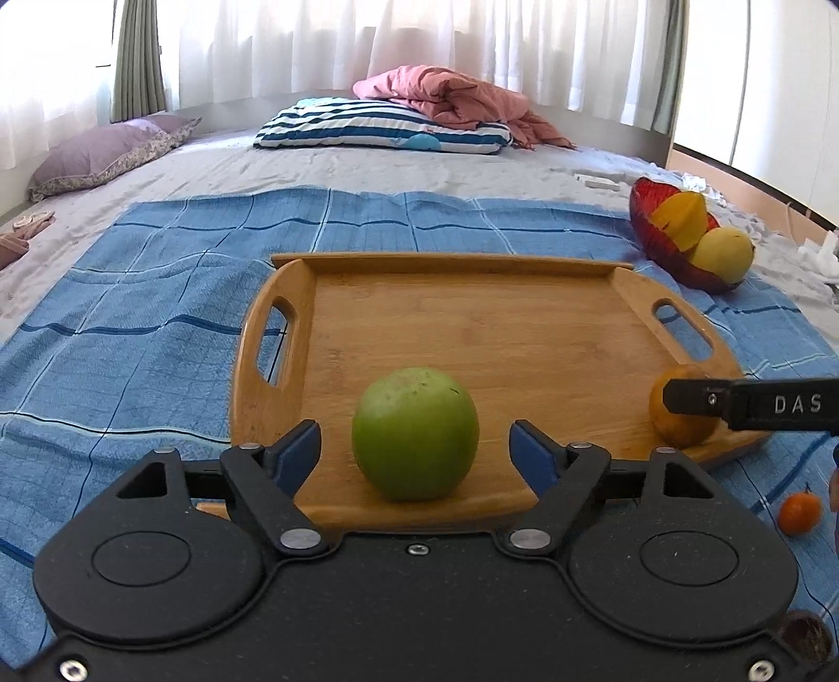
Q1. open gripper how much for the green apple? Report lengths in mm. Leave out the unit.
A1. 53

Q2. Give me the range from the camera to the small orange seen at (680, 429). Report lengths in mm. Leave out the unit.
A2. 193

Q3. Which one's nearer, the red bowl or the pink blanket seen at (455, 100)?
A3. red bowl

